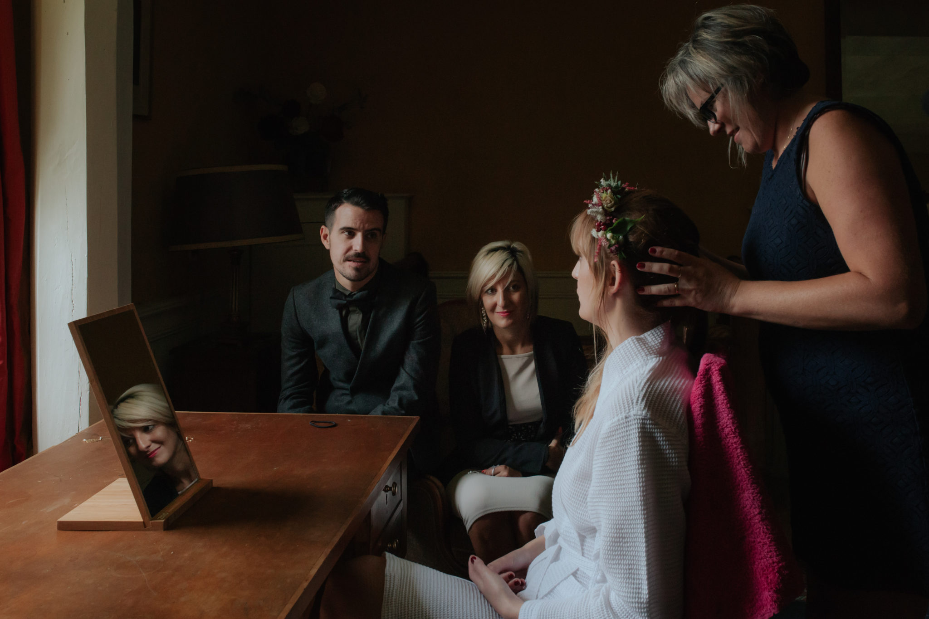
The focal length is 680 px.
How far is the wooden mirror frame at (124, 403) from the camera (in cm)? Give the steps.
Edge pixels: (132, 304), (119, 530)
Actual size ≈ 33.5 cm
Apparent size = √((132 − 119)² + (530 − 304)²) = 226 px
Distance = focal length × actual size ÷ apparent size = 680 × 33.5 ÷ 226 = 100.8 cm
